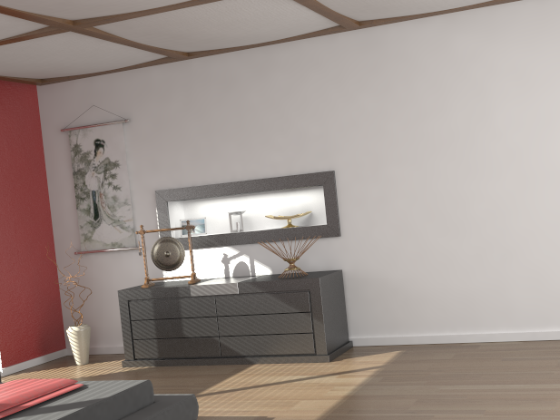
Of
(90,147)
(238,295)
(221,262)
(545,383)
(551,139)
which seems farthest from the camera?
(90,147)

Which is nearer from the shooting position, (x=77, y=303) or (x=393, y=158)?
(x=393, y=158)

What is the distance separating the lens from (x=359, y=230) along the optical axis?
615 centimetres

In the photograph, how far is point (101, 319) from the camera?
23.4 feet

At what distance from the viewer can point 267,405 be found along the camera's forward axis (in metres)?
4.63

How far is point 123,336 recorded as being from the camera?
20.9 ft

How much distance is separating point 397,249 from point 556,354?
1431 mm

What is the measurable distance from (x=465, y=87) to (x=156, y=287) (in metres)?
2.79

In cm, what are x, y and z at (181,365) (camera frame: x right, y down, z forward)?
(-75, 118, 615)

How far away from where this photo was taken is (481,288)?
580 centimetres

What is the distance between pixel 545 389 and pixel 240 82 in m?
3.45

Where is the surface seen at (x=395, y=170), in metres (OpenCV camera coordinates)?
(0.87, -0.29, 6.02)

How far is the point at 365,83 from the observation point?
6.08m

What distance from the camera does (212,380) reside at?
5.49m

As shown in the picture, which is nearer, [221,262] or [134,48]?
[134,48]

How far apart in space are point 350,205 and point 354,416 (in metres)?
2.29

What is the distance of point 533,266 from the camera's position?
5643 mm

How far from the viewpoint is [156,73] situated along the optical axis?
679 centimetres

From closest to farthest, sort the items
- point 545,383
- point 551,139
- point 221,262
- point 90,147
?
point 545,383 < point 551,139 < point 221,262 < point 90,147

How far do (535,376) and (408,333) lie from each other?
5.00ft

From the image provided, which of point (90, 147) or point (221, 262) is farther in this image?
point (90, 147)

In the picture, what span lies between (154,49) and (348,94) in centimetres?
147

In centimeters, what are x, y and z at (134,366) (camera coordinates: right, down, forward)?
(-113, 122, 632)
